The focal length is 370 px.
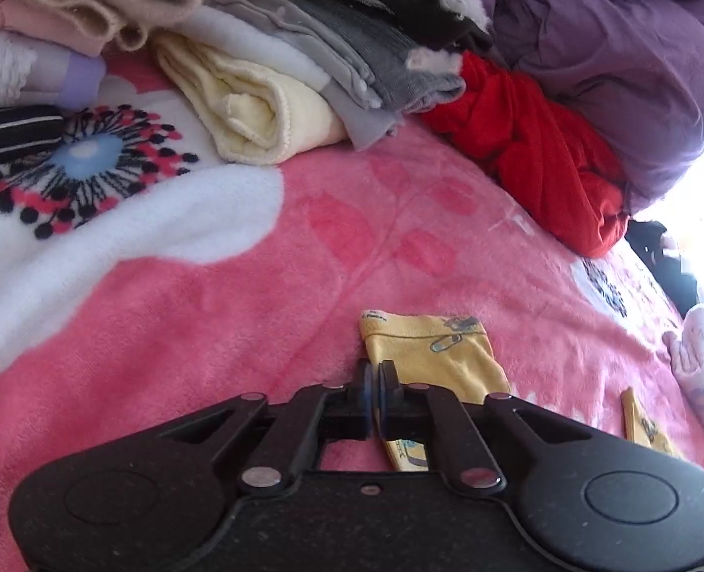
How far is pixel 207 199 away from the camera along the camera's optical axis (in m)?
0.160

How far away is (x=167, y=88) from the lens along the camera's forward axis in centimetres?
20.6

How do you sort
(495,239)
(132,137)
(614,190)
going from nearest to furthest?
(132,137)
(495,239)
(614,190)

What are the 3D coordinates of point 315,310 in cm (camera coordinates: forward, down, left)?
(16.1, 1.0, 1.6)

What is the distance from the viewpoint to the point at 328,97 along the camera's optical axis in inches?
8.12

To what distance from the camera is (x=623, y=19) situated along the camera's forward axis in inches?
10.68

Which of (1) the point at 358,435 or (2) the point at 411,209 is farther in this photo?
(2) the point at 411,209

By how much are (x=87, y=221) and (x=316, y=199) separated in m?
0.124

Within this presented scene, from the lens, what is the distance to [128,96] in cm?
18.4

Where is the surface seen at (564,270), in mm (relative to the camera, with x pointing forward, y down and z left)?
(353, -17, -229)

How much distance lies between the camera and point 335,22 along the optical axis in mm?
190

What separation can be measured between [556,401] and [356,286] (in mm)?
151

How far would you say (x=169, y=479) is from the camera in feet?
0.182

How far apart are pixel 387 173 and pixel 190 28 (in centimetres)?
18.2

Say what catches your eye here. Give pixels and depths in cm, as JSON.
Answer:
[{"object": "purple duvet", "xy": [618, 63], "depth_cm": 29.8}, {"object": "red garment", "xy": [543, 157], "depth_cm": 37.0}]

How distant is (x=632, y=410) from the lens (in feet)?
0.762

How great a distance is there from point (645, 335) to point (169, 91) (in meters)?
0.612

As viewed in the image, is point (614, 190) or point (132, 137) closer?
point (132, 137)
